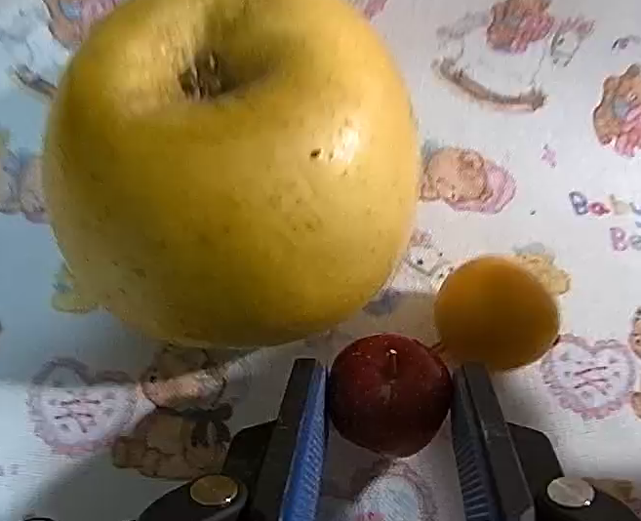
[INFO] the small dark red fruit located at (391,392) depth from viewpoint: 4.6 in.
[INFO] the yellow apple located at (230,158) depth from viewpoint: 3.7 in.
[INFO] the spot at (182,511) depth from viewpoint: 3.1 in.
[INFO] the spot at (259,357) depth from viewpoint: 5.8 in.
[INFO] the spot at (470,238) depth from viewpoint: 6.8 in.
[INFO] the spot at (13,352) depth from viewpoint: 5.6 in.
